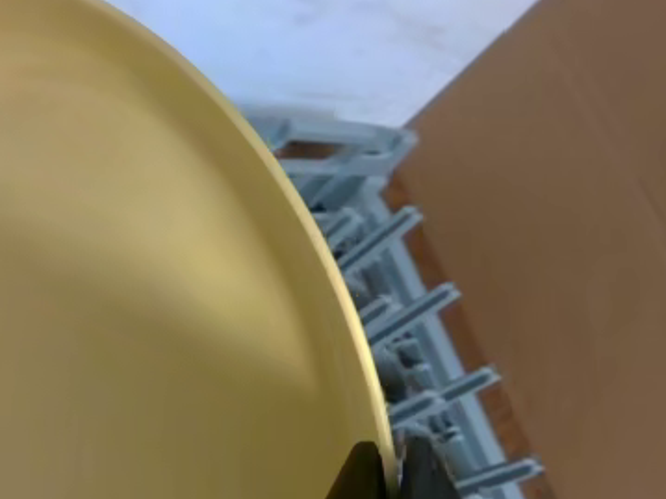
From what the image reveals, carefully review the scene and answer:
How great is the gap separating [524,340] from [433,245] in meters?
0.113

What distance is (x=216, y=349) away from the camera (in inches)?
4.05

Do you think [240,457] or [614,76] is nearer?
[240,457]

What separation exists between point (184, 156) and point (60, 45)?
30 mm

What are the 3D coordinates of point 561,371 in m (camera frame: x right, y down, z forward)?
(0.172, 0.092, 0.439)

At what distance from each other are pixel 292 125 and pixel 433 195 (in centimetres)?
21.4

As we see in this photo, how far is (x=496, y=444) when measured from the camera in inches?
15.55

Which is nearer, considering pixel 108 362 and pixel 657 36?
pixel 108 362

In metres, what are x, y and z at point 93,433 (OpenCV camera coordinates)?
(-0.043, 0.033, 0.111)

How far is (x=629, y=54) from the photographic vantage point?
1.279 ft

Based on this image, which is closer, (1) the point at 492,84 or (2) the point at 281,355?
(2) the point at 281,355

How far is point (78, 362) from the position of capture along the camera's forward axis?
0.368 feet

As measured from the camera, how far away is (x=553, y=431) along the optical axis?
44.7 cm

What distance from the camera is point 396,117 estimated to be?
1.700ft

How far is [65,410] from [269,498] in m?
0.042

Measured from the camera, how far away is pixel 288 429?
100 millimetres

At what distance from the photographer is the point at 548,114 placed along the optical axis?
43.4 centimetres

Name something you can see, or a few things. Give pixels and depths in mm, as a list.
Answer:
- yellow plate (52, 312): 114 mm
